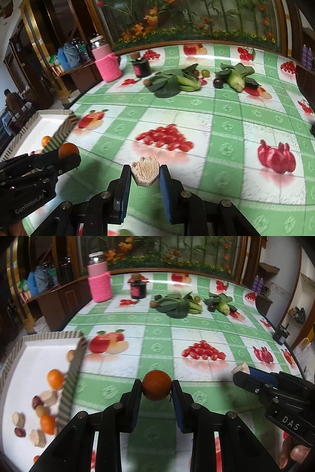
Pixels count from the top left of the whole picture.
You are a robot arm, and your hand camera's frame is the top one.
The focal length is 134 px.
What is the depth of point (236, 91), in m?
0.254
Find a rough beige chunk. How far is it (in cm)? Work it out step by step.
Location: (145, 174)
Edges: (143, 156), (148, 187)
Size in pixels = √((148 - 143)² + (187 - 156)²) = 31 px
True size ≈ 2.8 cm
Distance from the camera = focal length · true size / size in pixels = 134 · 2.8 / 31 = 12.1 cm
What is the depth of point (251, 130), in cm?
17.3
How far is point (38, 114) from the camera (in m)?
0.383
